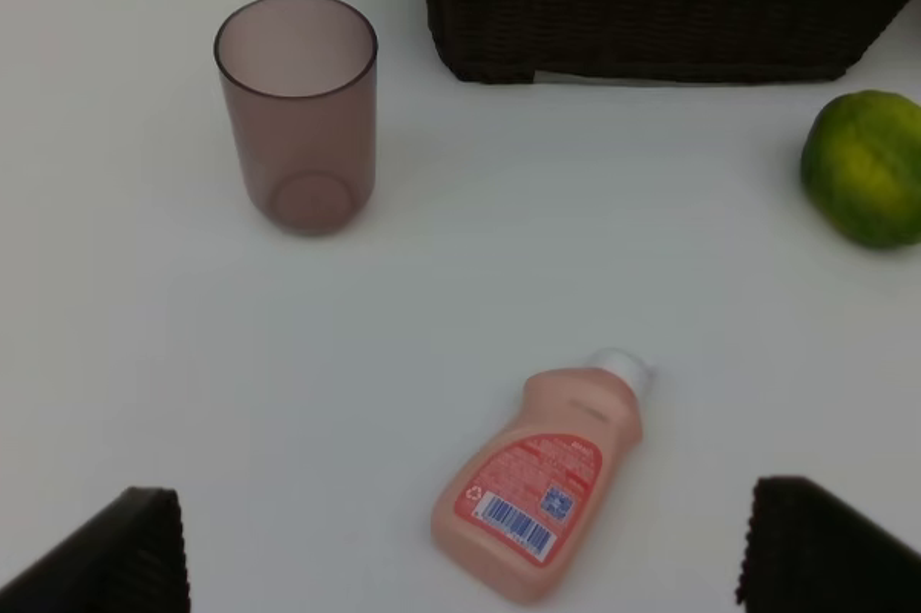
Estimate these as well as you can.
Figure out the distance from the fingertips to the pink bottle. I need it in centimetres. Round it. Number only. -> 24
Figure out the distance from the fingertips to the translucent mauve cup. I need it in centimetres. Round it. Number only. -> 35
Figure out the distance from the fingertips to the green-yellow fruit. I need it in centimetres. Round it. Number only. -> 39
